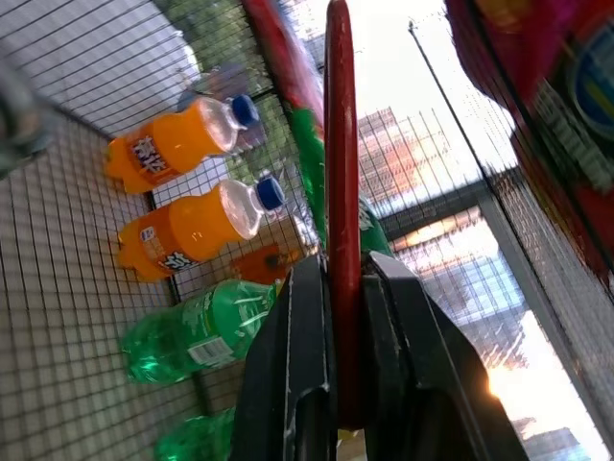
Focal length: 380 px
> Can you tell if the point at 298,253 is more than 100 centimeters away from the camera? Yes or no?
No.
> Tell me the distance between the camera and the point at 203,353. Answer in a sentence.
As far as I can tell, the point at 203,353 is 29.3 centimeters from the camera.
> how far away is the point at 115,433 from the camera in this shot
Answer in a sentence.
From the viewpoint of this photo, the point at 115,433 is 27.5 centimeters away.
> quick q: the point at 158,303 farther from cam than the point at 50,283? Yes or no?
Yes.
> For my depth test, please say which of the point at 321,286 and the point at 72,389 is the farther object. Answer in a sentence.
Ranking the point at 321,286 and the point at 72,389 by depth, the farther comes out as the point at 72,389.
